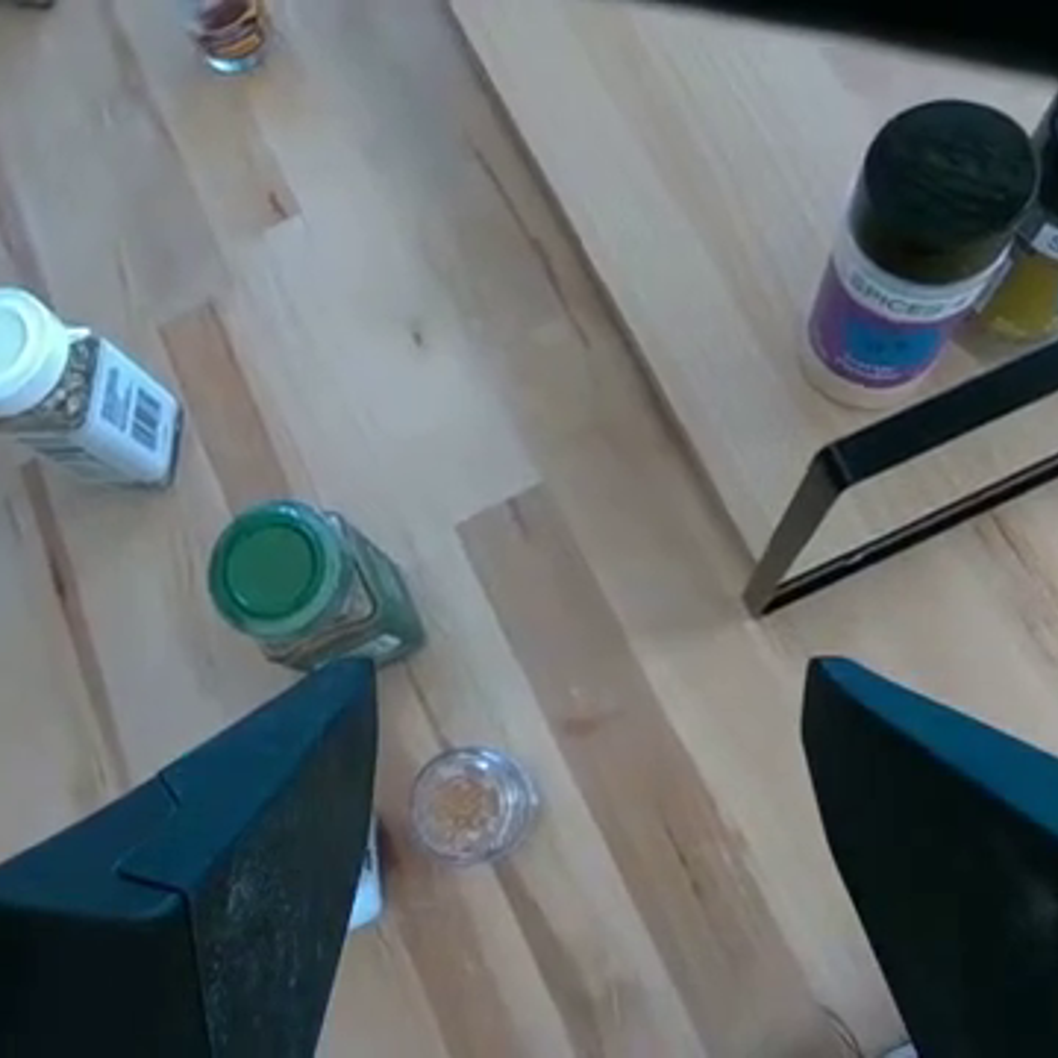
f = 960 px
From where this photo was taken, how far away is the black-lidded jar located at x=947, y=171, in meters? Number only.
0.252
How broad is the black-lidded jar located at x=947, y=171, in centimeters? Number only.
4.4
